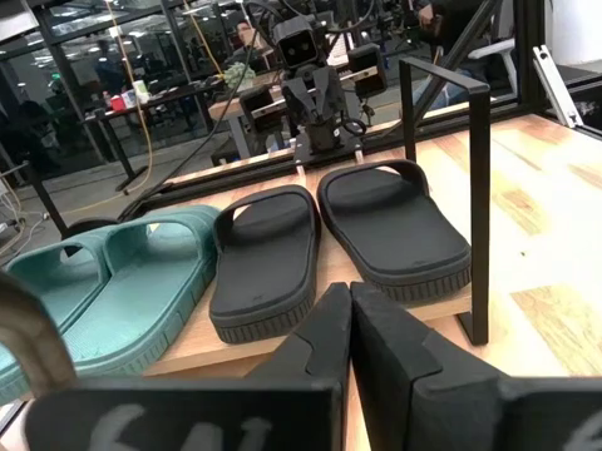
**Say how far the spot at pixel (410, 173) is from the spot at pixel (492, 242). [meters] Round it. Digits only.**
0.11

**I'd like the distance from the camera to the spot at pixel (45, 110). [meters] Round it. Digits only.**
4.65

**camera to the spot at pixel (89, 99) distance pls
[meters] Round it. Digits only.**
4.57

